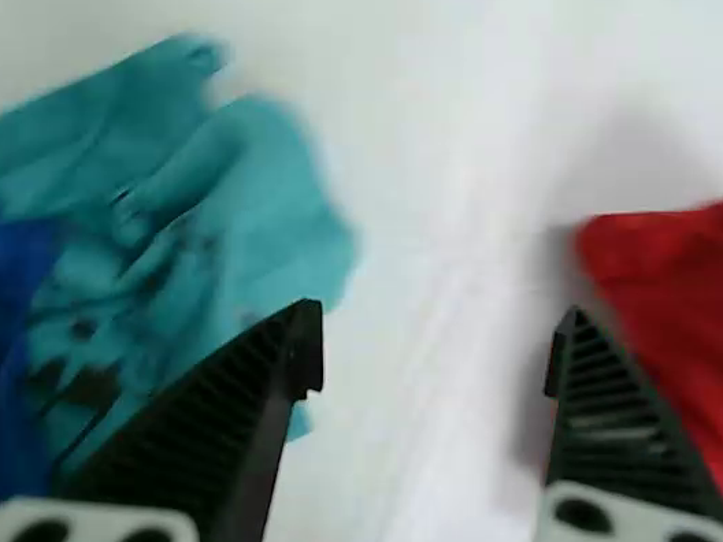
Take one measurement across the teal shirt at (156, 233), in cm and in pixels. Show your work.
Physical size ≈ 12.9 cm
Opposite edges: (37, 291), (314, 159)
Apparent size = √((314 − 37)² + (291 − 159)²) = 307 px
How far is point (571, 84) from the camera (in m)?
0.254
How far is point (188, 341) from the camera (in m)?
0.228
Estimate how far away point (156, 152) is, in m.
0.245
